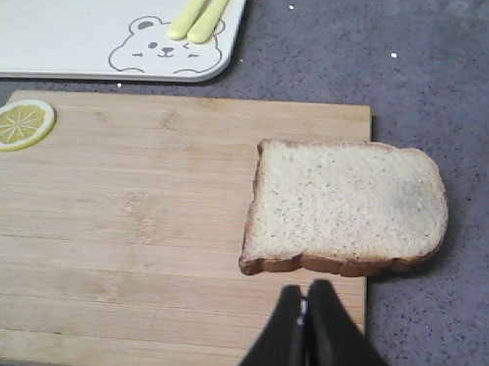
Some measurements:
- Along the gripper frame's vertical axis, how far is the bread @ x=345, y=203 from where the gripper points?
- 60 millimeters down.
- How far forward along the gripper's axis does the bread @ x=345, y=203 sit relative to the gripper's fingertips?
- About 219 millimeters.
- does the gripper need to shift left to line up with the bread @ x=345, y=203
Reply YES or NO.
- NO.
